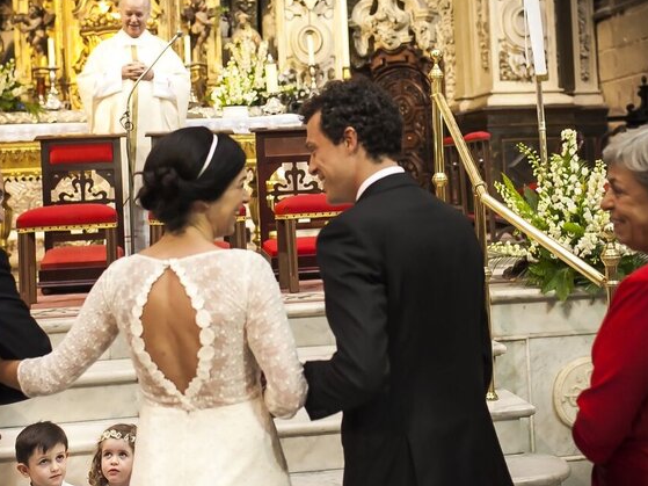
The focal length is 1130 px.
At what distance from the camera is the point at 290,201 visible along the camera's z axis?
651cm

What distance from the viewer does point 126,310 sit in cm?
272

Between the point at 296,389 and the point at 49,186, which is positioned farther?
the point at 49,186

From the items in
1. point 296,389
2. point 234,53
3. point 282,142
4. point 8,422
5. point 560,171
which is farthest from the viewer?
point 234,53

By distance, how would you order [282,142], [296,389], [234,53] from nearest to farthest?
1. [296,389]
2. [282,142]
3. [234,53]

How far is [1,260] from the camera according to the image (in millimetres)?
3028

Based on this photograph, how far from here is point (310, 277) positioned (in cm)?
721

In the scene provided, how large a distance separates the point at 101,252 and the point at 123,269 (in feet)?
14.7

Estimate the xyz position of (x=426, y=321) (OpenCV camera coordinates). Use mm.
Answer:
(252, 195, 2795)

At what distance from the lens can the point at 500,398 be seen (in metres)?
5.28

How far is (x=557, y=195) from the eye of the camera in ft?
19.1

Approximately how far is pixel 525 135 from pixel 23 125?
466 centimetres

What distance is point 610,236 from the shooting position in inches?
188

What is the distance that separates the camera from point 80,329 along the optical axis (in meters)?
2.80

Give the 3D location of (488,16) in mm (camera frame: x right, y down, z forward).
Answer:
(1592, -2187, 10994)

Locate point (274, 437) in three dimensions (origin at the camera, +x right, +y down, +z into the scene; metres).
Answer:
(-0.13, 0.49, 2.83)

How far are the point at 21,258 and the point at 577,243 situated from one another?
3139mm

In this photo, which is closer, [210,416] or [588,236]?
[210,416]

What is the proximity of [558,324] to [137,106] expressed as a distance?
10.7ft

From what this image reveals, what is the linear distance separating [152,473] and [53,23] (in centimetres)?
898

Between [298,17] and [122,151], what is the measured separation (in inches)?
148

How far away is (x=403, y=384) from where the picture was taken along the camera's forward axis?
2.79m

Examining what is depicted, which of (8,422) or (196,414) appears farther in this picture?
(8,422)
